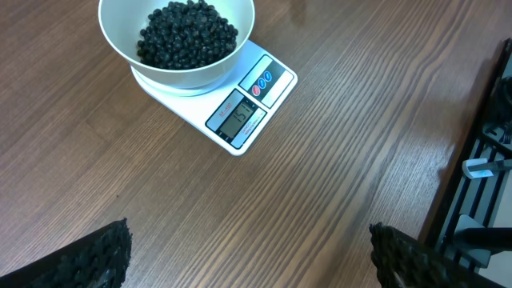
- Relative to the claw's center line in the wrist camera, how far up or down is the bowl at <123, 14>?
- Up by 77 millimetres.
- Where does the display at <232, 126> sit laterally compared with the fingertips?
- Left by 32 millimetres.
- How far must the jaws travel forward to reach the level of the bowl at <123, 14>?
- 271 millimetres.
- Q: lateral offset of the bowl at <123, 14> from the end effector's fingertips.
- Left by 158 millimetres.
- Along the approach vector, what's the offset from the TCP to the display at <232, 126>?
- 240 millimetres.
- What's the remaining forward stroke to the scale at <230, 108>?
- 256 millimetres.
